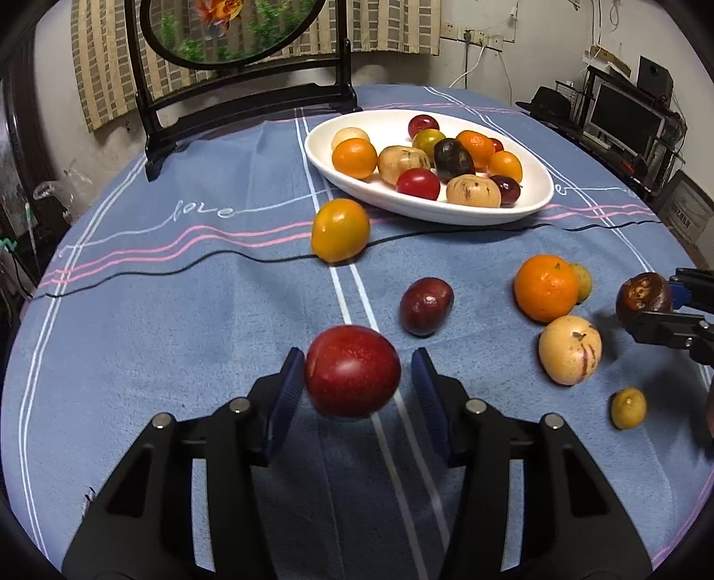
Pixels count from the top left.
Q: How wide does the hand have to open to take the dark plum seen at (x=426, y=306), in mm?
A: 26
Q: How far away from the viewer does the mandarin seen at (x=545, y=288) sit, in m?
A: 0.131
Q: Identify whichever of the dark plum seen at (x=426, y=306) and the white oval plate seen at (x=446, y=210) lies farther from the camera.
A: white oval plate
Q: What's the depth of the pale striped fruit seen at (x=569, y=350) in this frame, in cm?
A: 10.5
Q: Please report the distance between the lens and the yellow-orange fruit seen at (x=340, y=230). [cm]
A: 16.8
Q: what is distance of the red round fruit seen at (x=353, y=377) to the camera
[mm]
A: 99
